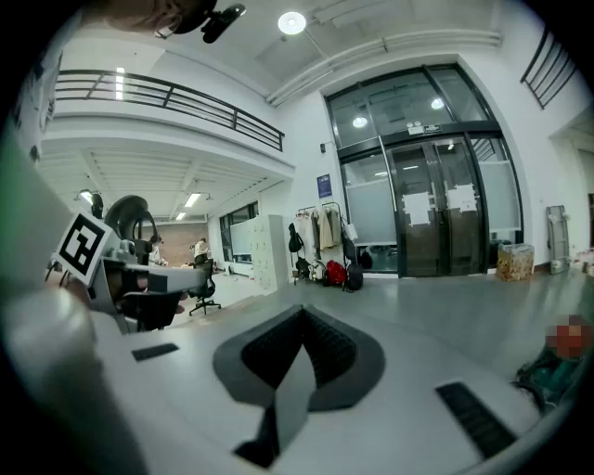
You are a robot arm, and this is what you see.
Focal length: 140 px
Q: Depth reading at the spot at pixel x=332, y=190?
A: 261 centimeters
Q: Depth reading at the spot at pixel x=394, y=223?
A: 227 centimeters
Q: Depth reading at the spot at pixel x=407, y=224?
A: 215 centimeters
Q: Depth reading at the spot at pixel x=262, y=253?
A: 328 centimeters
